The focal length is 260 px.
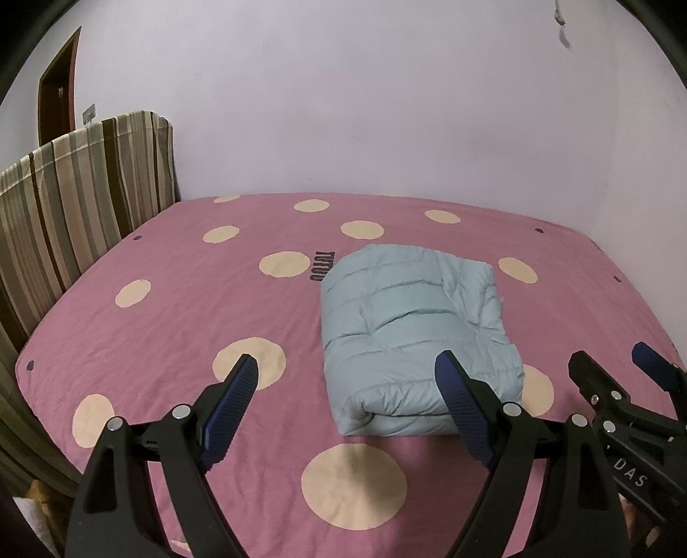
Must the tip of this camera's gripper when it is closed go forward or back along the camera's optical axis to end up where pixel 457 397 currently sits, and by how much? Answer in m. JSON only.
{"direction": "back", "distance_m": 0.040}

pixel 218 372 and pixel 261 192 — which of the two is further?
pixel 261 192

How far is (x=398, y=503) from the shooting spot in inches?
7.71

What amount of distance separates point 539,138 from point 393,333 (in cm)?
94.9

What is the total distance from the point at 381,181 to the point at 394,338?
2.416 ft

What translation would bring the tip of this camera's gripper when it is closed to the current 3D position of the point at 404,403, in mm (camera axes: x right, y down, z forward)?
(54, 70, 93)

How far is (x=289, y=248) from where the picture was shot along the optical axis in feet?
1.950

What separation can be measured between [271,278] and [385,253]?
0.234 m

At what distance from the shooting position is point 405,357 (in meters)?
0.254

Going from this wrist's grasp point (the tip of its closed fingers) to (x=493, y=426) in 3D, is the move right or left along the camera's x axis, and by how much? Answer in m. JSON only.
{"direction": "right", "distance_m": 0.047}

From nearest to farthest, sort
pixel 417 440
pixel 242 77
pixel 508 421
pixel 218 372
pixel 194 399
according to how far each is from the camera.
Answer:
pixel 508 421
pixel 417 440
pixel 194 399
pixel 218 372
pixel 242 77

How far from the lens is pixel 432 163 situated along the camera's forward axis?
2.630ft

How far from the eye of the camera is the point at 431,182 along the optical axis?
2.762 feet

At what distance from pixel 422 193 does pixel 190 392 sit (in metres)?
0.894

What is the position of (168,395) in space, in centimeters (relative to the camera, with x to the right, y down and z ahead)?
(-24.2, 14.5, 27.9)

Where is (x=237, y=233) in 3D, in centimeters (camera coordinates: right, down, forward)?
(-29.3, -15.2, 66.2)

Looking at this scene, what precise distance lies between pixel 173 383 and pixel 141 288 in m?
0.315

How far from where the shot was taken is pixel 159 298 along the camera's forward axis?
44.7 cm

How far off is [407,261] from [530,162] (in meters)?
0.793

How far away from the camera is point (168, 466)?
0.048m

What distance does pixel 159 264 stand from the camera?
0.550 m

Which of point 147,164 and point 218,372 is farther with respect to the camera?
point 147,164

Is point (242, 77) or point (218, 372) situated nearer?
point (218, 372)

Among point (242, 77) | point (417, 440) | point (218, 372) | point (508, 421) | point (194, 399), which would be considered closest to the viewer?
point (508, 421)

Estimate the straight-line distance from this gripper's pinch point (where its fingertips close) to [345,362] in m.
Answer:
0.151

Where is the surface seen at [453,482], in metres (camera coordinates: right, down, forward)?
(0.114, 0.205, 0.208)

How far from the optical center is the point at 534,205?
31.44 inches
